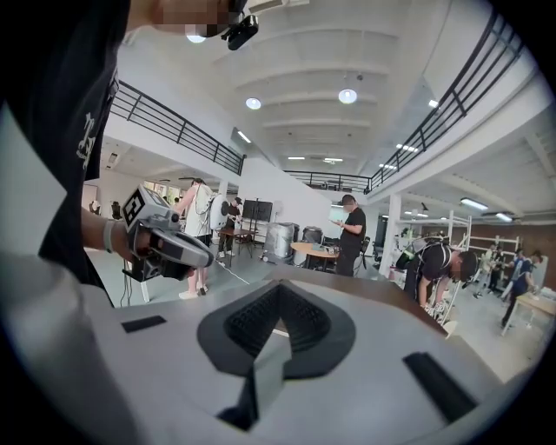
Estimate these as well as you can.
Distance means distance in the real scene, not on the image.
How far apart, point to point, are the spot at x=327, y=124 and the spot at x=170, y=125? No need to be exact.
Somewhere around 6.3m.
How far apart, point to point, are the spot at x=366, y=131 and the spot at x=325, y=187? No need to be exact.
Somewhere around 3.5m.
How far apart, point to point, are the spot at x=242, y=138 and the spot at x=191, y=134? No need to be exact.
Somewhere around 4.6m.
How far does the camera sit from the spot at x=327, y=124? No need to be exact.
Approximately 5.2m.
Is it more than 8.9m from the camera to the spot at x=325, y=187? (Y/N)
N.
